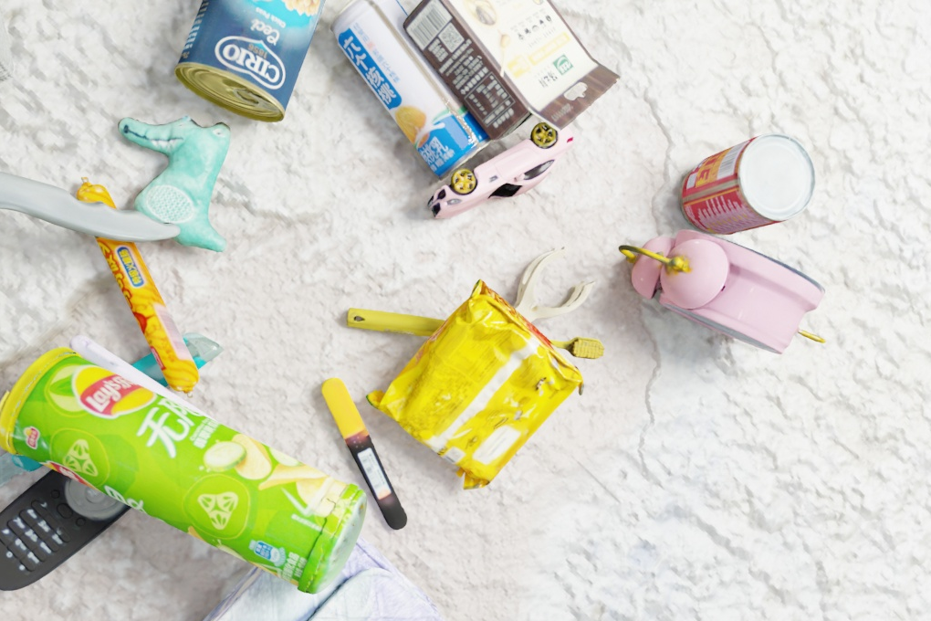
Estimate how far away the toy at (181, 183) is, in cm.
57.5
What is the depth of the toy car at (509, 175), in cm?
62.2
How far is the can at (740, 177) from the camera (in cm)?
65.3
